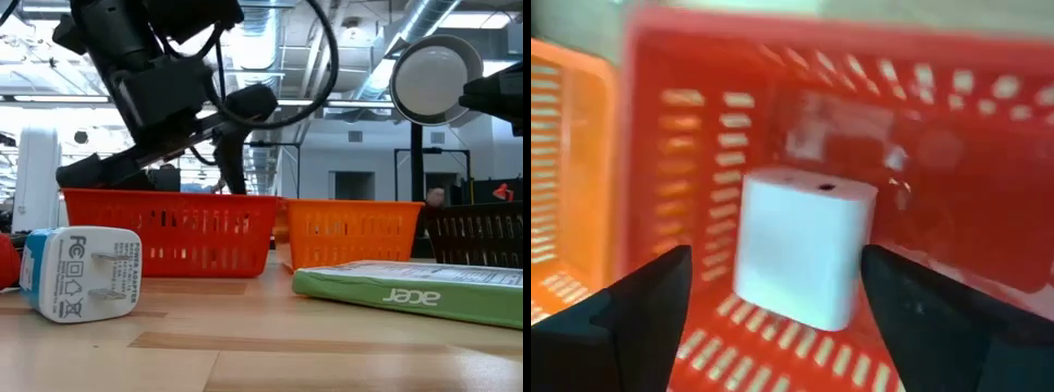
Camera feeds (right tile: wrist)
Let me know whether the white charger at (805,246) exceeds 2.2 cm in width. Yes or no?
Yes.

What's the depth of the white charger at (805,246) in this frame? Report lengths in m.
The depth is 0.102 m.

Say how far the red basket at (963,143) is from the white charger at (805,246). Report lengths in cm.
That's roughly 5.8 cm.

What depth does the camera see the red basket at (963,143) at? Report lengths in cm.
Depth: 10.7 cm.

